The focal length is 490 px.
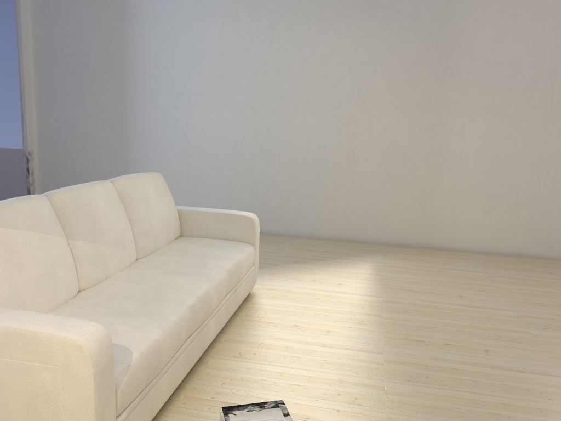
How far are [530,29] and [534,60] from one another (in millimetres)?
286

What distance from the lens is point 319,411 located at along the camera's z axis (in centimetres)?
211

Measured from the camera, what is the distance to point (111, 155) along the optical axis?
5.54m

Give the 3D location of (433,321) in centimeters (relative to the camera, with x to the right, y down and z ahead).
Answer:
(99, 72, 314)

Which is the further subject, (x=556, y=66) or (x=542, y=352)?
(x=556, y=66)

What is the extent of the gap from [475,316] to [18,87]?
5.18m

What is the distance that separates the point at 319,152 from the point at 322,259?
1221 mm

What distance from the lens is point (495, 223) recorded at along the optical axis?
15.9 feet

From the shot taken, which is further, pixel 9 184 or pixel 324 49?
pixel 9 184

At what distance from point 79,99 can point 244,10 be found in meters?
2.13

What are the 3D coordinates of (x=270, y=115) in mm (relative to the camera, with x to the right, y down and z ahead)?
(-101, -993, 5106)

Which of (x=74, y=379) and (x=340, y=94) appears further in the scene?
(x=340, y=94)

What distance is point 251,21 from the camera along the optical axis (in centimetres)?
498

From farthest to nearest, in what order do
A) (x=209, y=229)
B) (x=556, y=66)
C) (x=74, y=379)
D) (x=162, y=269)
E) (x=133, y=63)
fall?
1. (x=133, y=63)
2. (x=556, y=66)
3. (x=209, y=229)
4. (x=162, y=269)
5. (x=74, y=379)

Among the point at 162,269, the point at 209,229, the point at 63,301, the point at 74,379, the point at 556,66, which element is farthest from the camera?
the point at 556,66

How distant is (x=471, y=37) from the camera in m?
4.60

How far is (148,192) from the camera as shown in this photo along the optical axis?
3.16 metres

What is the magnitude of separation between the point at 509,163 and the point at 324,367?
3256 mm

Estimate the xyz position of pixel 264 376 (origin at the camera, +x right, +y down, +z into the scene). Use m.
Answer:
(-0.08, 0.81, 2.39)

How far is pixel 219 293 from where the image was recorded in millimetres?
2675

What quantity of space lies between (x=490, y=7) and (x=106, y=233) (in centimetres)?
402

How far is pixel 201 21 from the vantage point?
5.07 m

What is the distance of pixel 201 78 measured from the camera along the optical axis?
17.0 ft
